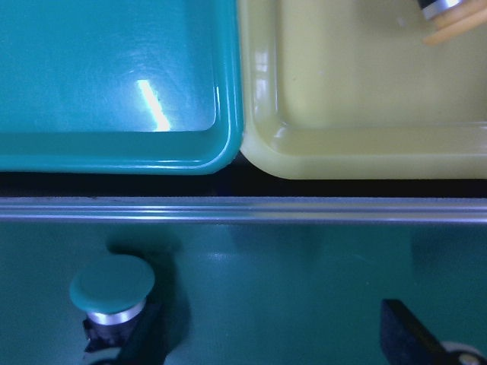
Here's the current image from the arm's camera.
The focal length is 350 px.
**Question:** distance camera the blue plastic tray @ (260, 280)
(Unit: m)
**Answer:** About 0.183 metres

